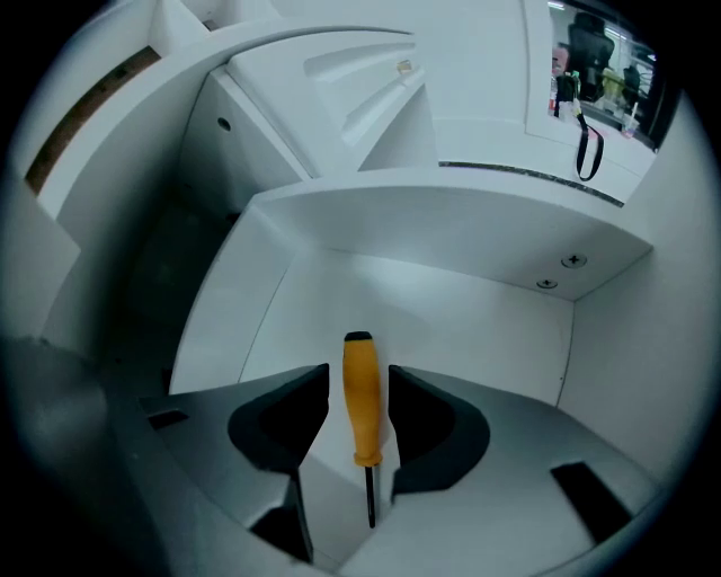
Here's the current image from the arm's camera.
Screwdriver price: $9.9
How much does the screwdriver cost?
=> The screwdriver costs $9.9.
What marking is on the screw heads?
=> The screw heads have a cross-shaped recess.
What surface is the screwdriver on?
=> It is on the flat white bottom of a drawer or box.
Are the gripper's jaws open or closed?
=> Slightly open
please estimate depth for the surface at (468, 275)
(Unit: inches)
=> 4.9 in
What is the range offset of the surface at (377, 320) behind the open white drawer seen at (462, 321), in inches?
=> 1.0 in
